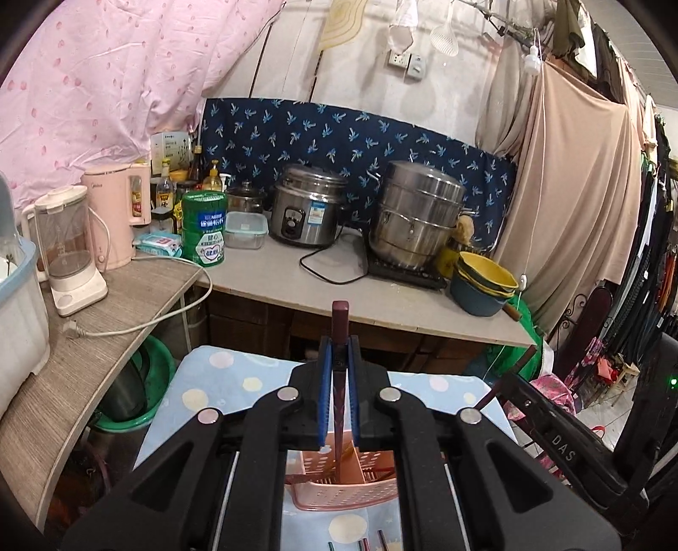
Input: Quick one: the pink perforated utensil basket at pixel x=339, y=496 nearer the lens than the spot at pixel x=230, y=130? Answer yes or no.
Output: yes
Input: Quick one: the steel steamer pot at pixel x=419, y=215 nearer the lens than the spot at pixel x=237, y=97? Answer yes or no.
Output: yes
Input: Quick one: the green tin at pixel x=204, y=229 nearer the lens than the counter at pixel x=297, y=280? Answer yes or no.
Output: yes
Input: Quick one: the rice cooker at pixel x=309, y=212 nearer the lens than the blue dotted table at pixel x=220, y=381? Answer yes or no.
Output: no
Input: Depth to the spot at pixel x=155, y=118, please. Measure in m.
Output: 0.640
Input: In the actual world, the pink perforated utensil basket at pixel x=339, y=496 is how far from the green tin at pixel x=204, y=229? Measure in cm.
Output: 61.4
